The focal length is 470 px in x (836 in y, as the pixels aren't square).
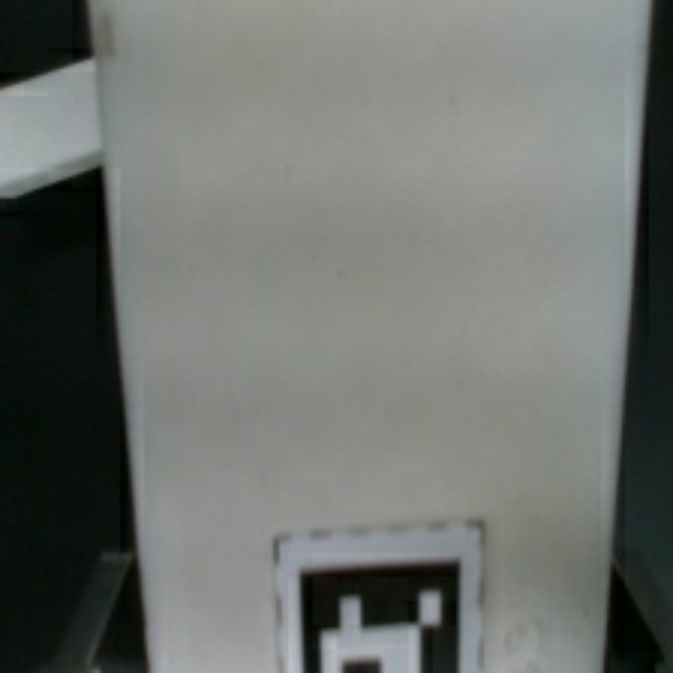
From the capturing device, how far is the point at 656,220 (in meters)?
0.248

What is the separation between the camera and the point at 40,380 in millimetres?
223

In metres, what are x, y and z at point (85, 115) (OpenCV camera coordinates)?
(-0.100, -0.048, 0.187)

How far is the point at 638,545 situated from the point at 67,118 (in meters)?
0.303

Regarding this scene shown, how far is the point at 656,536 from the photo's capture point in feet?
0.863

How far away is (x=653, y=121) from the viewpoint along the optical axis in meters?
0.243

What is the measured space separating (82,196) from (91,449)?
6.7 centimetres

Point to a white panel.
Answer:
[301,271]

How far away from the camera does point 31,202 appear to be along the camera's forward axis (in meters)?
0.216

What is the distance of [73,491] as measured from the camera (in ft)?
0.753

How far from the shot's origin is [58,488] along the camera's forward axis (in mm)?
229

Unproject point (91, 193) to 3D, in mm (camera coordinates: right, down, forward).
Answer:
(-114, -35, 218)

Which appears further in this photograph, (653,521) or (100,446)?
(653,521)

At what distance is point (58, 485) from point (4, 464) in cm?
2.5

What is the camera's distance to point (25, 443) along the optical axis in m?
0.225

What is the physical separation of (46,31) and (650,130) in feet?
0.959

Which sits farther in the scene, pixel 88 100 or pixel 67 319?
pixel 67 319

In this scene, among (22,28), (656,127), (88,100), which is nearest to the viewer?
(88,100)
